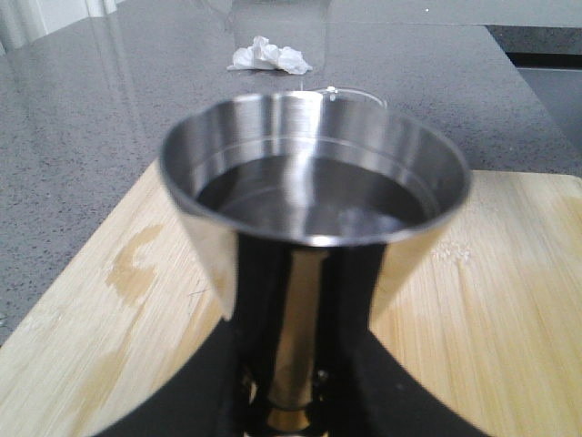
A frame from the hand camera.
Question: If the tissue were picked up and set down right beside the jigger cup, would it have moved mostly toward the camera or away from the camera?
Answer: Toward the camera.

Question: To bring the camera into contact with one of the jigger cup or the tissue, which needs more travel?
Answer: The tissue.

